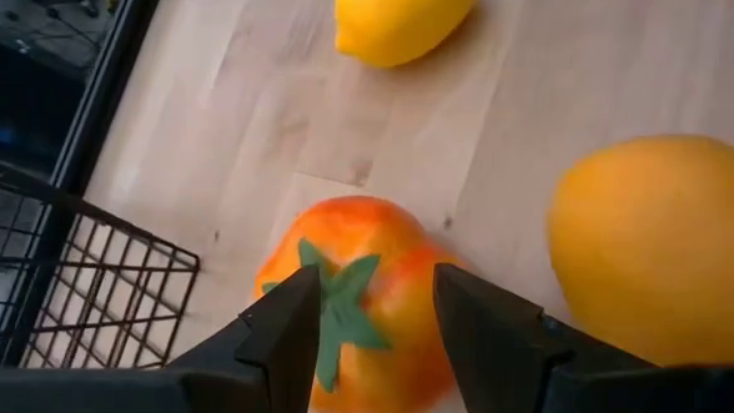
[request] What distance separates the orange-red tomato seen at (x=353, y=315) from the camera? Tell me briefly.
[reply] Roughly 11.9 cm.
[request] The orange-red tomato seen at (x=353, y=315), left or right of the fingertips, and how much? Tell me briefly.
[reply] Best guess: 0.5 cm to the left.
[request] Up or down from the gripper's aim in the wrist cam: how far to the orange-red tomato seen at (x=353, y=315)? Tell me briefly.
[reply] It's 1.2 cm down.
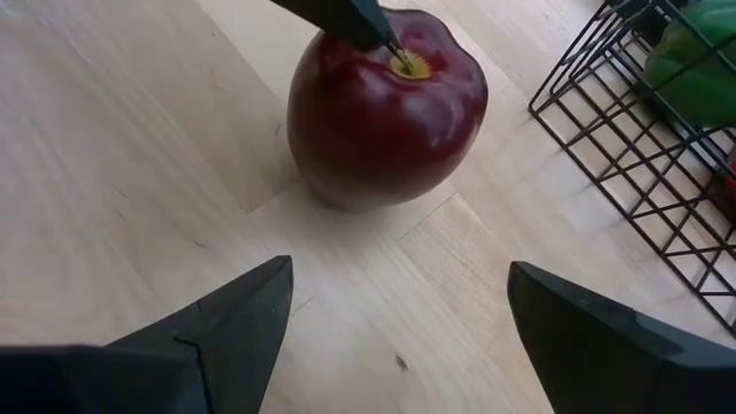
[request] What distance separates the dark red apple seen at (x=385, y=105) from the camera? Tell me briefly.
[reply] Roughly 11.1 cm.
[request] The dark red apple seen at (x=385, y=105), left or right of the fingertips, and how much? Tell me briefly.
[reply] Best guess: 0.6 cm to the left.
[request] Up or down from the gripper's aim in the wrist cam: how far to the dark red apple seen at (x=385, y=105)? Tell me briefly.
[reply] It's 4.6 cm up.
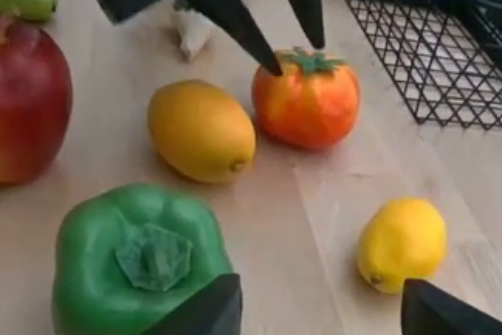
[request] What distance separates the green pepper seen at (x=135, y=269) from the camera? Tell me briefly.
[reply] Roughly 19.3 cm.
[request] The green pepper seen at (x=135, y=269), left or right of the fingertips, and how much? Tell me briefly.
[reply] Best guess: 6.5 cm to the left.
